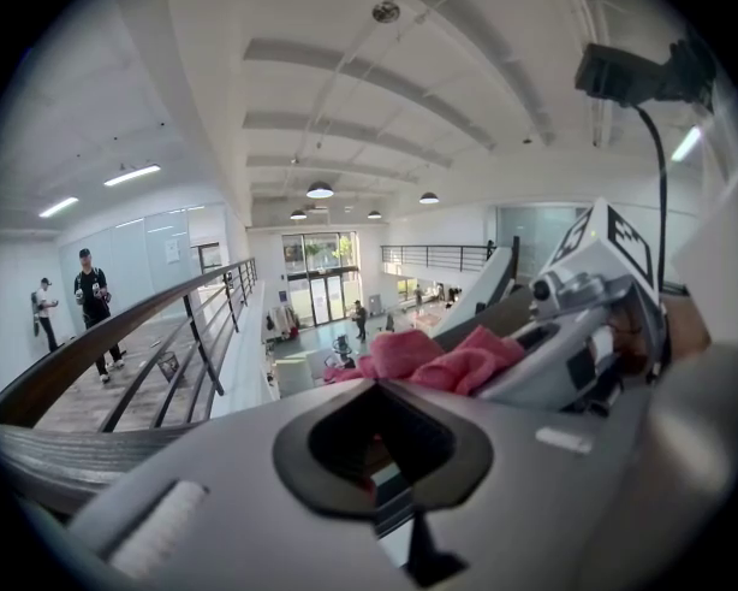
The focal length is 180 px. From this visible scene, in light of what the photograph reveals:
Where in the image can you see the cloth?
(438,359)

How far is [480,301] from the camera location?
322.2 cm

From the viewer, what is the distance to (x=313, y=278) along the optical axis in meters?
7.651

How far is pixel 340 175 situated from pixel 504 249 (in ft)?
16.892

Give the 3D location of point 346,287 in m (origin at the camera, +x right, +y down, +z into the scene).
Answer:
(-1.061, -0.404, 8.553)

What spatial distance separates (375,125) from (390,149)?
71.3 centimetres

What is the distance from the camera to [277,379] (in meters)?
4.641

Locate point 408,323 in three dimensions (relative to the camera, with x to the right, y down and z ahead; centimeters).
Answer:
(179.8, 127.9, 817.1)

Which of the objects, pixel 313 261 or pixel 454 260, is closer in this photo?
pixel 454 260

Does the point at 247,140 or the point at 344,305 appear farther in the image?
the point at 344,305

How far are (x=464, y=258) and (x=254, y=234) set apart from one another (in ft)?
24.411

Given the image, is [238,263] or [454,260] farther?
[454,260]

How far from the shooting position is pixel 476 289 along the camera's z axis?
3.143 m

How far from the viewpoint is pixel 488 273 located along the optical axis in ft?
10.880

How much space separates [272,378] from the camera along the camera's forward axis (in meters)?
3.807

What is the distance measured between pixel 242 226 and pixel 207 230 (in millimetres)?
1292

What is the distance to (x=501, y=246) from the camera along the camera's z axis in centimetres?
537.7

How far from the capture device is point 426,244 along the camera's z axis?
21.347 ft
